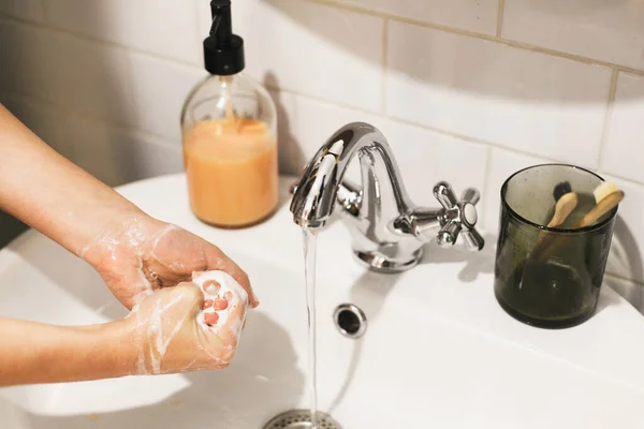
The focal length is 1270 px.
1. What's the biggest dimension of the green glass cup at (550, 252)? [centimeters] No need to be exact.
11 cm.
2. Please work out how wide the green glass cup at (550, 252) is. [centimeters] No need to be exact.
8 cm.
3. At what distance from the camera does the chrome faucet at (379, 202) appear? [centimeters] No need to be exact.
90 cm.
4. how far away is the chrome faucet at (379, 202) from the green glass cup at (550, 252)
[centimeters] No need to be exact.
13 cm.
